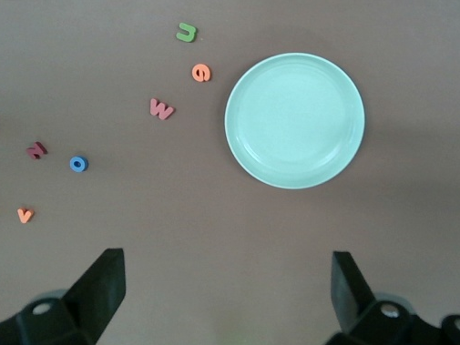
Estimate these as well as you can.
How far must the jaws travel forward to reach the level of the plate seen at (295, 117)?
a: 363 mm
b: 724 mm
a
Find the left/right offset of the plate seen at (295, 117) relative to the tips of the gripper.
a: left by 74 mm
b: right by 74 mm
b
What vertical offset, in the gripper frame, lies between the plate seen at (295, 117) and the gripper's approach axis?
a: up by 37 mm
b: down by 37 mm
a
